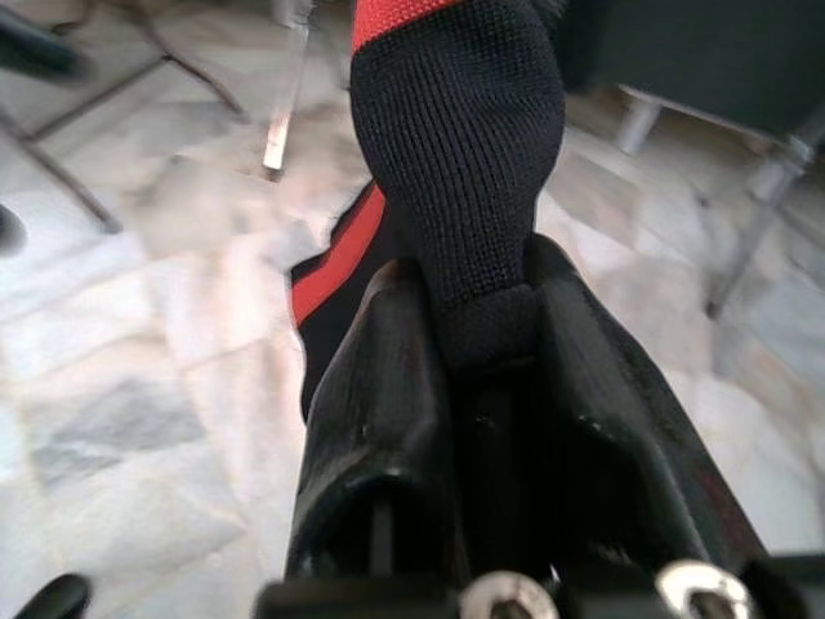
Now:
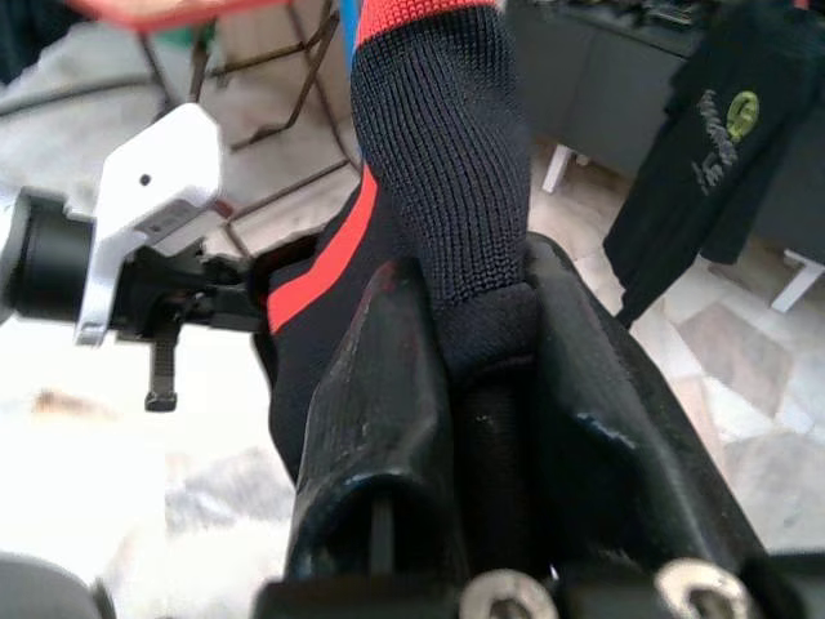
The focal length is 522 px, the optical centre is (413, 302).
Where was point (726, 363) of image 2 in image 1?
[588, 207]
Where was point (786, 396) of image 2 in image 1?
[642, 227]
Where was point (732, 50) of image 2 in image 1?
out of view
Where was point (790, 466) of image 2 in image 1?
[651, 286]
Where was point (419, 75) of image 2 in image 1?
moved
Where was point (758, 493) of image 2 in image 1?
[627, 314]
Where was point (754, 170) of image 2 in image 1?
out of view
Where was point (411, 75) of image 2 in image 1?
moved
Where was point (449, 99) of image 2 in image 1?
moved
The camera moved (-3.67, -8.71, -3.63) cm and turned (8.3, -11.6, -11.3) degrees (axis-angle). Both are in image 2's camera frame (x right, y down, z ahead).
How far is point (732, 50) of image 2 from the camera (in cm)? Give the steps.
Same point in image 1: out of view, so can't triangulate
Depth ≈ 89.3 cm
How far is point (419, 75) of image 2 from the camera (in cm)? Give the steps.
Same point in image 1: it moved, so can't triangulate
Depth ≈ 7.6 cm
